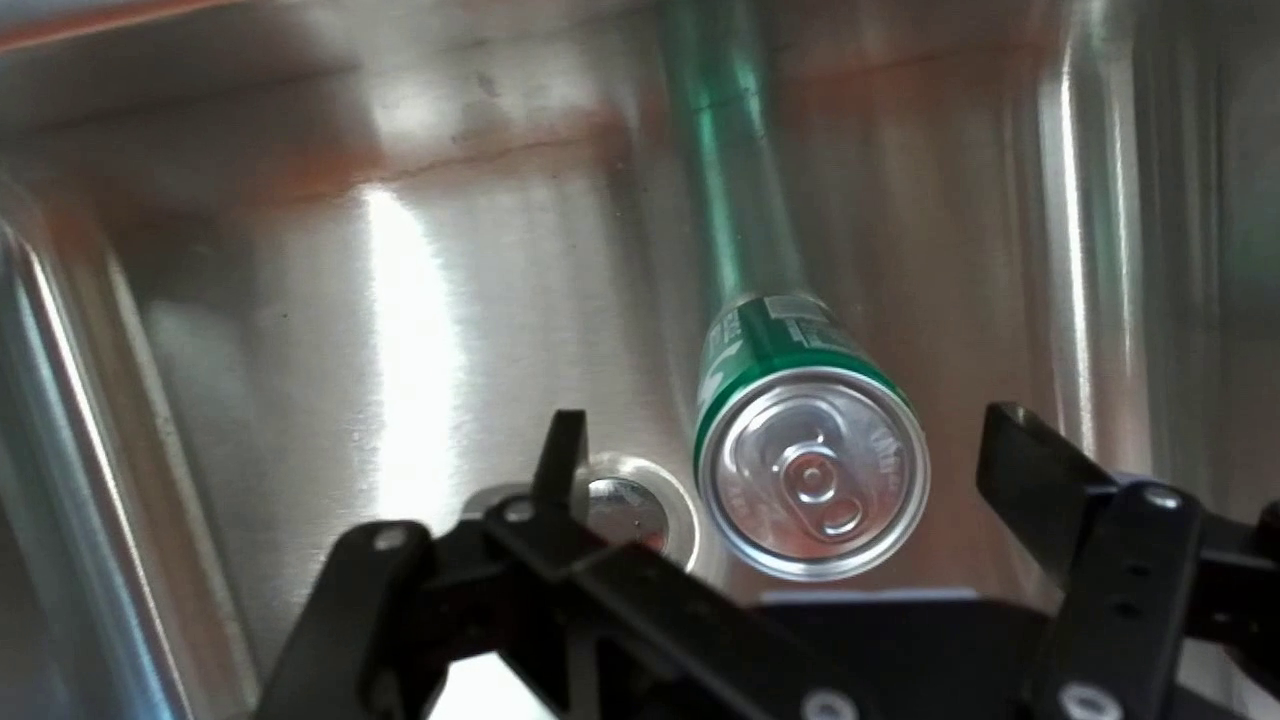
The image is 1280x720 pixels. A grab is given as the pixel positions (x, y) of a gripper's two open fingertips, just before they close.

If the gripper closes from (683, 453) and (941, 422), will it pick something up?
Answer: Yes

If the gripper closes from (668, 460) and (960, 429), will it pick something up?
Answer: Yes

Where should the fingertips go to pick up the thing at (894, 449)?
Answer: [[667, 437], [957, 424]]

